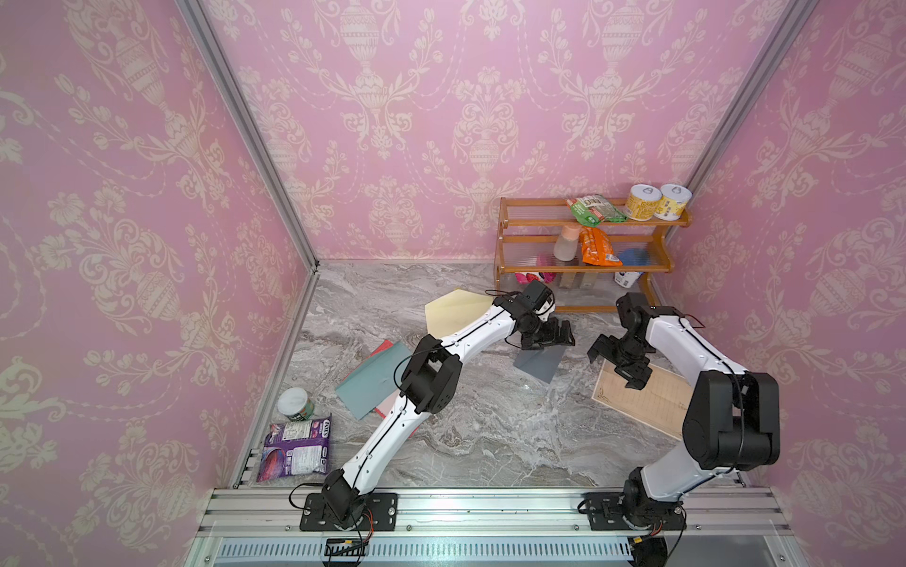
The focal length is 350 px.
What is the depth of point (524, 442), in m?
0.848
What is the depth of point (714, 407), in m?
0.459
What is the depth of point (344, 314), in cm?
109.1
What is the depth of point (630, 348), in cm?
74.7
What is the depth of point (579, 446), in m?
0.843
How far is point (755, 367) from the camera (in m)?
0.819
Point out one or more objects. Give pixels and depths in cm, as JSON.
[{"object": "aluminium front rail", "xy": [762, 536], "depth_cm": 72.7}]
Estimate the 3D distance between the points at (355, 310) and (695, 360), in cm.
89.8
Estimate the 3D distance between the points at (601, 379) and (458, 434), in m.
0.413
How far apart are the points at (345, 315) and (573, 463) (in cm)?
75.3
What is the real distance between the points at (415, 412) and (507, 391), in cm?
35.2
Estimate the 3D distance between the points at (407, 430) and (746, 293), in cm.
85.4
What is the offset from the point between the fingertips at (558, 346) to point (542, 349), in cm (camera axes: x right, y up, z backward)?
-4.0, -1.4, -2.2
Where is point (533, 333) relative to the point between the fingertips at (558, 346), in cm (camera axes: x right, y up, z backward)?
-8.9, 4.4, 9.6
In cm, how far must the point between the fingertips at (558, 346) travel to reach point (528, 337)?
13.9
